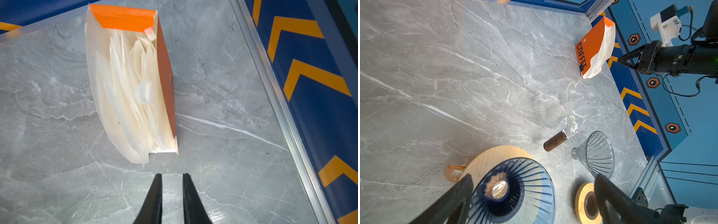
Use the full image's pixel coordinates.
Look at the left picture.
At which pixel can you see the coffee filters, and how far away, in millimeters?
(128, 93), 109 millimeters

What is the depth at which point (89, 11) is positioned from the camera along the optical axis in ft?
0.309

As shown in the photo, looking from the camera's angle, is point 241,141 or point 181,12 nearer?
point 241,141

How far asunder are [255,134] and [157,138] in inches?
6.76

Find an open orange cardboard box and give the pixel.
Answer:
(164, 81)

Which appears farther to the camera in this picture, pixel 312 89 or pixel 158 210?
pixel 312 89

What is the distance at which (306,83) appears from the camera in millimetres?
218

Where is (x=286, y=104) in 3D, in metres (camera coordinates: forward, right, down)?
(0.264, 0.236, -0.007)

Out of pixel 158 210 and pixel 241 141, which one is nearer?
pixel 158 210

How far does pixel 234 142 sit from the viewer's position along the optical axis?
210 mm

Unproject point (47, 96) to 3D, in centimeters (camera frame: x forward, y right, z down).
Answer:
(22.0, -22.4, -1.9)

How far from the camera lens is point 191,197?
6.9cm

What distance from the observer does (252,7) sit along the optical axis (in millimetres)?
274

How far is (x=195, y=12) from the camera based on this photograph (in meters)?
0.233

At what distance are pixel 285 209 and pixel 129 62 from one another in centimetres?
29.9

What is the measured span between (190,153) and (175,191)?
62 mm

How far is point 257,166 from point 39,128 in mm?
374

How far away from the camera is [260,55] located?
268 millimetres

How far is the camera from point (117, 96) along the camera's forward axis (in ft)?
0.360
